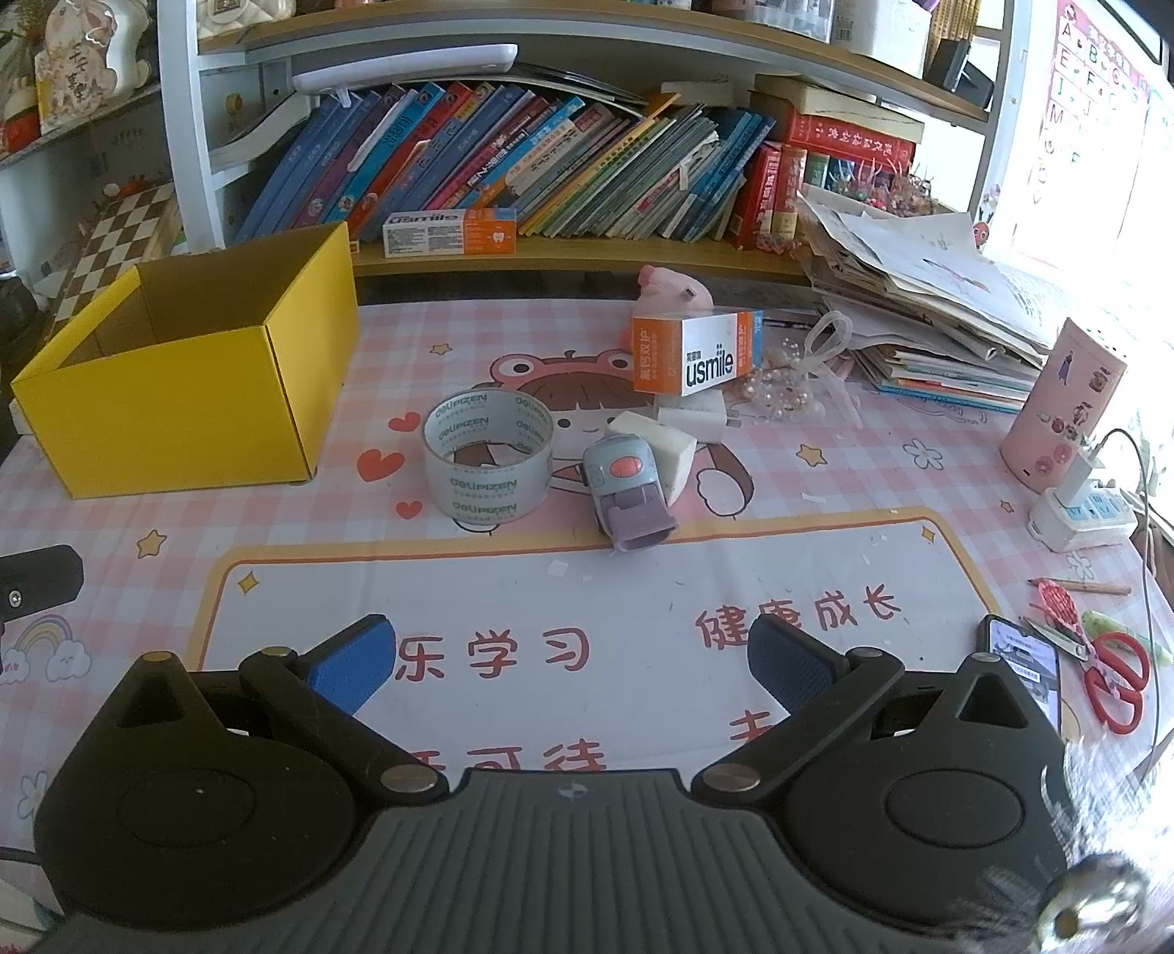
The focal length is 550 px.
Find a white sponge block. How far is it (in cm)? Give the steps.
Pixel: (660, 448)
Edge pixels: (630, 412), (687, 478)
Apparent size = √((687 − 630)² + (478 − 412)²) = 87 px
Real size ≈ 5.7 cm
Depth = focal length × real size ÷ apparent size = 550 × 5.7 ÷ 87 = 36.0 cm
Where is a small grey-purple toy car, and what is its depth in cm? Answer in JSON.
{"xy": [630, 495], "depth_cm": 29.9}
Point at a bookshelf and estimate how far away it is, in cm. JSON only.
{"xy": [551, 175], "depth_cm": 56.3}
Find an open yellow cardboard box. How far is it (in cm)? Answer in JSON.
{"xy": [183, 410], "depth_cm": 28.8}
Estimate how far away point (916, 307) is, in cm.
45.7
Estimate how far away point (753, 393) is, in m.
0.440
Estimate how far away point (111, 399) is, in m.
0.267
